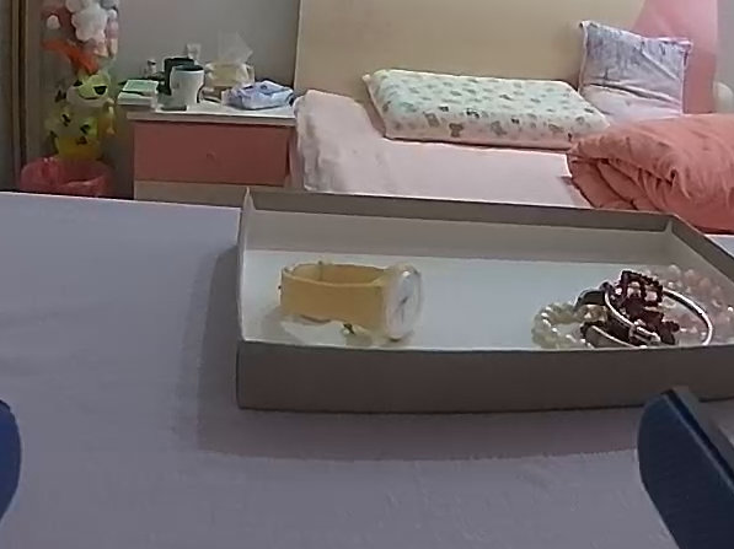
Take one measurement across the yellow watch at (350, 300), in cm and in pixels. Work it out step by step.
Physical size ≈ 7.4 cm
Edges: (281, 298), (421, 304)
Apparent size = √((421 − 281)² + (304 − 298)²) = 140 px
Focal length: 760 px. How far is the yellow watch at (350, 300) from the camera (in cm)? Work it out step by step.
Distance = focal length × physical size / apparent size = 760 × 7.4 / 140 = 40.2 cm
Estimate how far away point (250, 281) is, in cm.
44.9
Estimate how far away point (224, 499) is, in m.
0.268
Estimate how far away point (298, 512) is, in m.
0.264
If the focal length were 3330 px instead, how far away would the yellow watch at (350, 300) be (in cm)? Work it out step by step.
Distance = focal length × physical size / apparent size = 3330 × 7.4 / 140 = 176.0 cm
